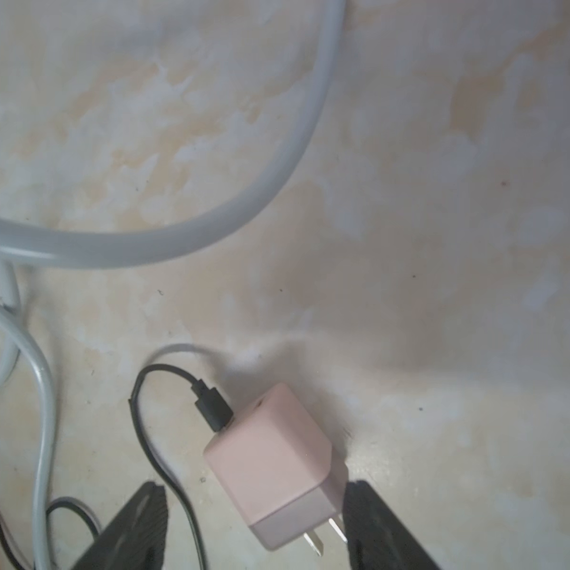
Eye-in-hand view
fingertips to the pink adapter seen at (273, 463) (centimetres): 2.0
